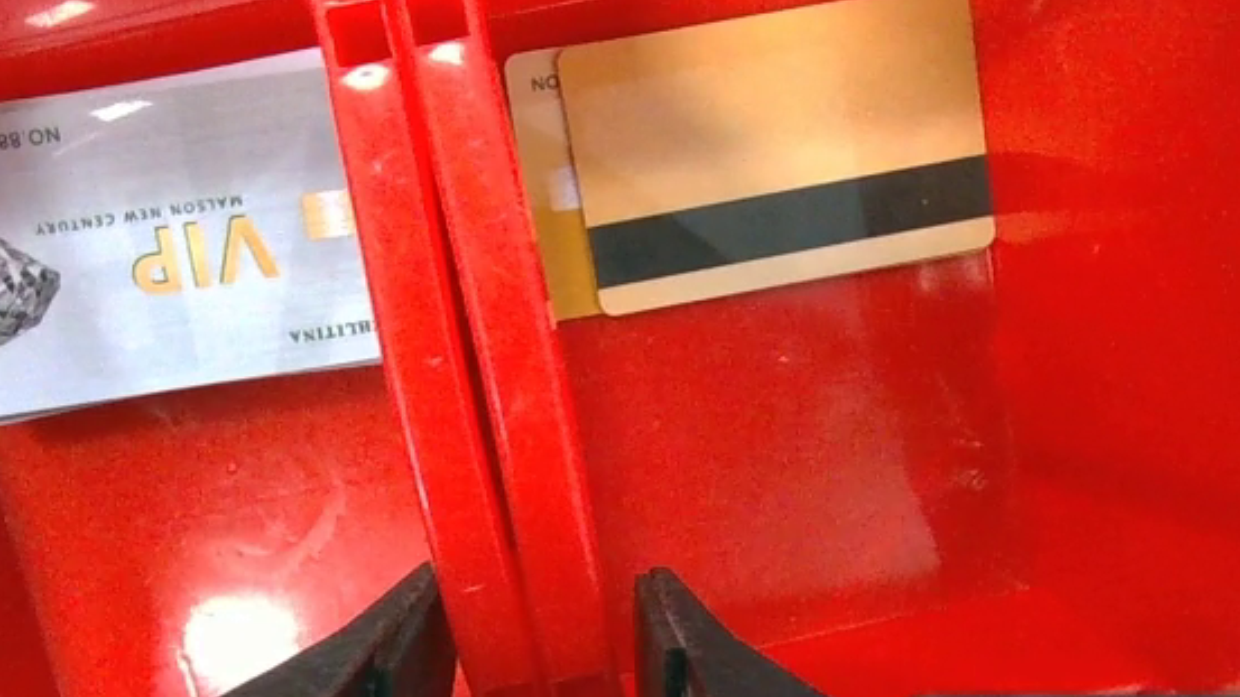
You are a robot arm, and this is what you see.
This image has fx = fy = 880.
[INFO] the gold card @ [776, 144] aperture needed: 52 mm
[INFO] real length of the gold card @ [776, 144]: 84 mm
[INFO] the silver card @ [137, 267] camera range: 160 mm
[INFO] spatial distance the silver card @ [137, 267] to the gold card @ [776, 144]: 124 mm
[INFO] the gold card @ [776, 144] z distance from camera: 175 mm
